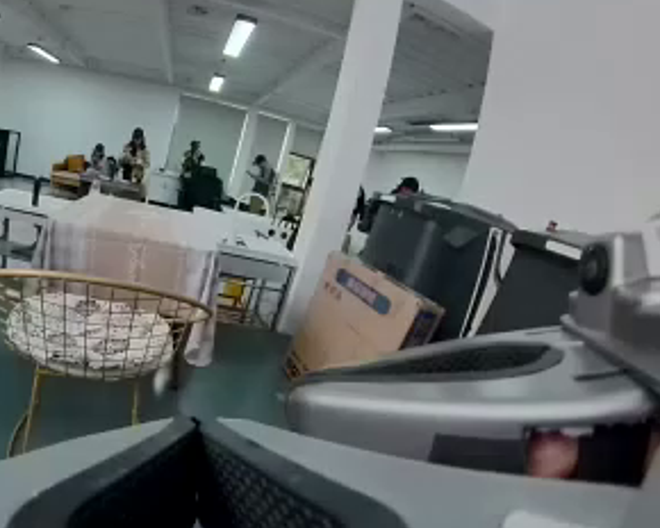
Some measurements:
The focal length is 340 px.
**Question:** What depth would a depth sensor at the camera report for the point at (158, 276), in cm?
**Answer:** 108 cm

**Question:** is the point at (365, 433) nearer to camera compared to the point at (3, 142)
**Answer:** Yes

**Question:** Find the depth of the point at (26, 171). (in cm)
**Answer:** 398 cm

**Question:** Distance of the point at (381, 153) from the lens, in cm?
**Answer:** 604 cm

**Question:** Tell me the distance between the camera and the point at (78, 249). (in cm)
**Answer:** 93 cm

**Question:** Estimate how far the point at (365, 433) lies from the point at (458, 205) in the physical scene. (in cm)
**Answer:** 161 cm

